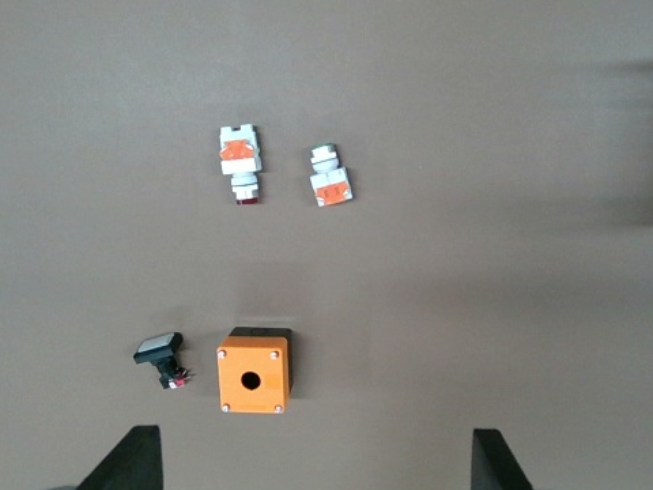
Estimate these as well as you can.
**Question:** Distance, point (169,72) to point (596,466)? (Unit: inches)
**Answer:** 26.7 inches or so.

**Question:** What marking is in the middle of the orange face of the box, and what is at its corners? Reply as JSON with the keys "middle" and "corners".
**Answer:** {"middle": "round black hole", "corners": "screws"}

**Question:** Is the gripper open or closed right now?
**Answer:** The gripper is open, with its two fingers well apart.

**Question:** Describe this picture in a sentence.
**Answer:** Seen from above, a few small parts, including two white and orange pieces, a black piece and an orange box, lie on a plain grey-brown surface with two dark gripper fingers at the bottom edge.

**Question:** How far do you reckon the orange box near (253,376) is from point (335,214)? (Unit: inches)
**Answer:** roughly 7.9 inches

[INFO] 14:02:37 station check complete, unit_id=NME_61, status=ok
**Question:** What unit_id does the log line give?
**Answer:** NME_61

